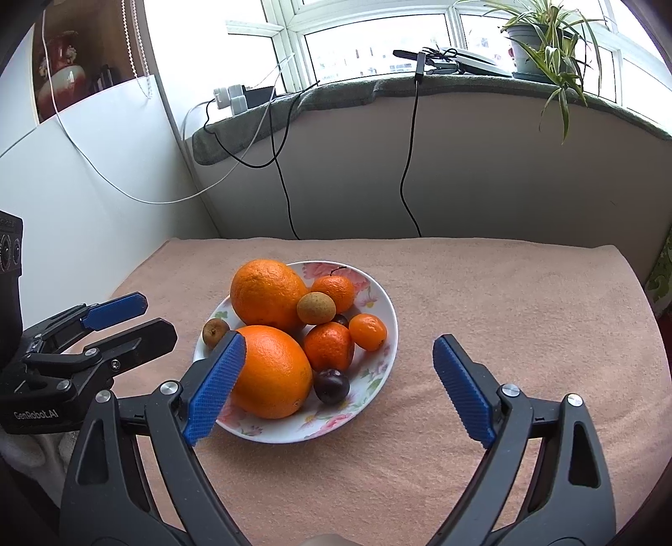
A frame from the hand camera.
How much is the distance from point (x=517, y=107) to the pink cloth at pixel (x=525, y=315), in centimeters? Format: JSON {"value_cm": 30.0}
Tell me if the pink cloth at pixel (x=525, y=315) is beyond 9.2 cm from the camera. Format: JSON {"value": true}
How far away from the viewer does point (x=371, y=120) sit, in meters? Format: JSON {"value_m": 0.349}
